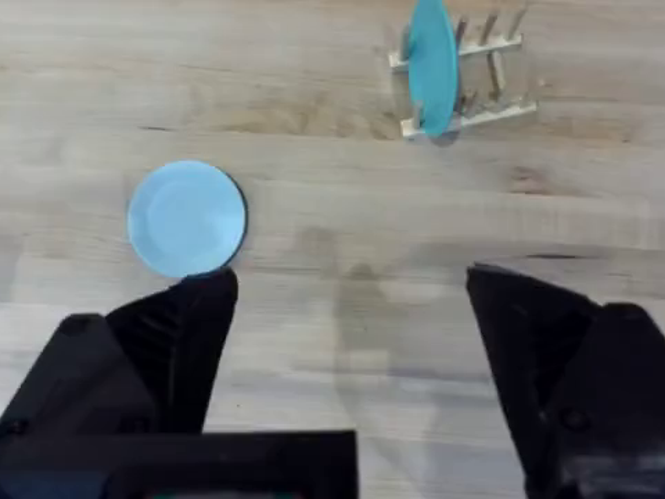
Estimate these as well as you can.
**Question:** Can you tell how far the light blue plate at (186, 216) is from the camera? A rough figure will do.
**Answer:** 50 centimetres

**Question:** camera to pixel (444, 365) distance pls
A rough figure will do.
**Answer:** 47 centimetres

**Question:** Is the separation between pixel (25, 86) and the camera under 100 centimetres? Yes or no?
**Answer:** yes

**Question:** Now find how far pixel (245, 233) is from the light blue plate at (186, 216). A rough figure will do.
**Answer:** 6 centimetres

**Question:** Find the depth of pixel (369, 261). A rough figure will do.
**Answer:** 48 centimetres

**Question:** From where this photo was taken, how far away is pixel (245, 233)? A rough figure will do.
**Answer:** 49 centimetres

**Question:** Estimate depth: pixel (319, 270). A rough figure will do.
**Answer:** 49 centimetres

